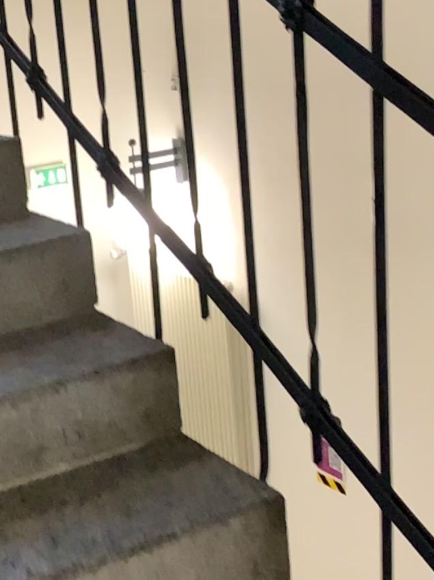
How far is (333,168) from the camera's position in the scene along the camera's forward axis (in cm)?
465

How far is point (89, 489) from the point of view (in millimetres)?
1674

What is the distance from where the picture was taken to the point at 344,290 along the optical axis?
15.4 feet

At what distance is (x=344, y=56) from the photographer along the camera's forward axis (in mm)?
1331

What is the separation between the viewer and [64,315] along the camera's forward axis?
2.00 metres

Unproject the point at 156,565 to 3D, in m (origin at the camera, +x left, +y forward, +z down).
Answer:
(0.08, 1.49, 0.38)

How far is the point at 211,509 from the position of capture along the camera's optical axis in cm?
156

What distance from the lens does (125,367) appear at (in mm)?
1790

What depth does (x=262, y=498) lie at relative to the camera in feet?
5.26

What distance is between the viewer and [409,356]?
14.4 ft
